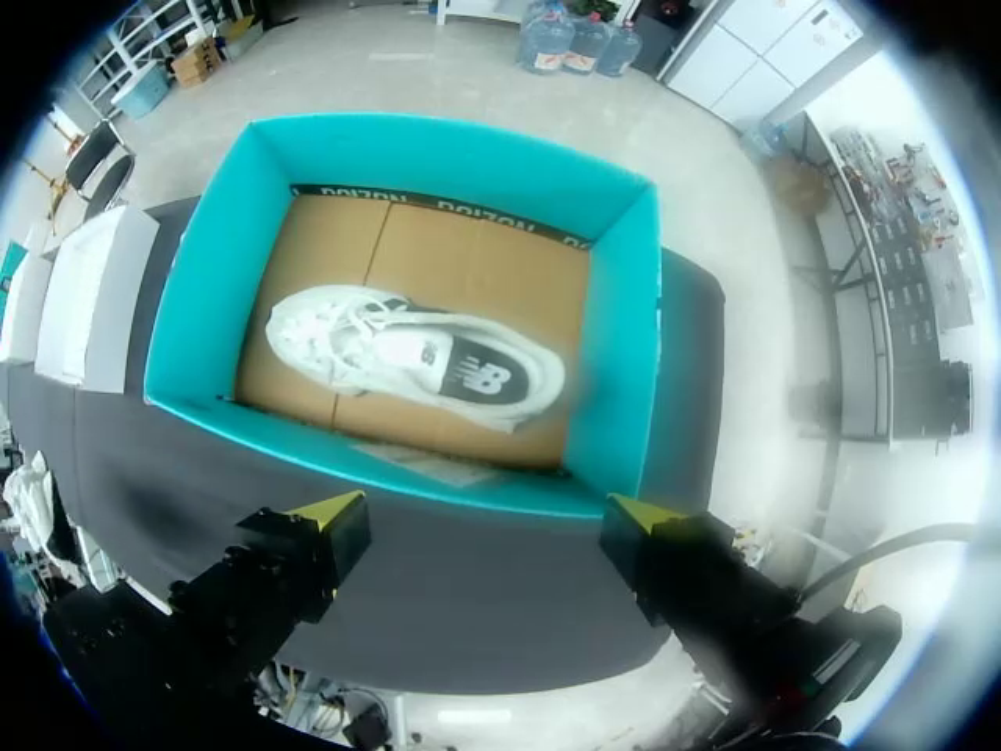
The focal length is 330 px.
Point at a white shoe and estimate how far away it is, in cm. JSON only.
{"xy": [355, 340], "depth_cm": 25.6}
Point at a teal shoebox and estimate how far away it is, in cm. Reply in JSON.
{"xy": [505, 172], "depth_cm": 27.2}
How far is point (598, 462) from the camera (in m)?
0.282
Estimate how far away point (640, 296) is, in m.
0.252
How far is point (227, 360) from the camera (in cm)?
28.4
